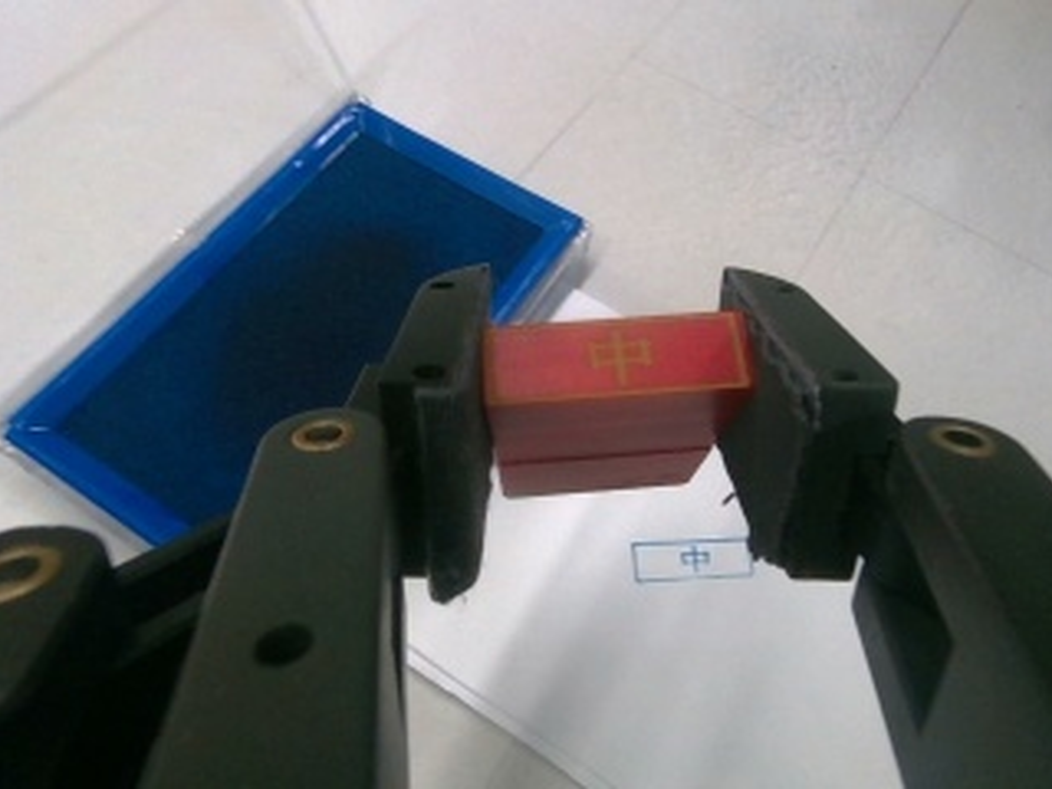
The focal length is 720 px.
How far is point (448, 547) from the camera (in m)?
0.09
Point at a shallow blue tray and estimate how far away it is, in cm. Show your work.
Location: (287, 323)
Edges: (109, 513), (480, 168)
Size in pixels = √((480 − 109)² + (513 − 168)²) = 507 px
True size ≈ 13.1 cm
Depth = focal length × true size ÷ size in pixels = 720 × 13.1 ÷ 507 = 18.6 cm
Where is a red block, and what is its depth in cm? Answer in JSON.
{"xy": [616, 382], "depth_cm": 9.7}
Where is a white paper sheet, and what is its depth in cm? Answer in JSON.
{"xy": [715, 675], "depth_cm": 16.5}
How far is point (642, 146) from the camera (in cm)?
23.9
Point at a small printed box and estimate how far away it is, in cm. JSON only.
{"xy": [695, 557], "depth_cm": 17.7}
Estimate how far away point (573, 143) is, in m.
0.24
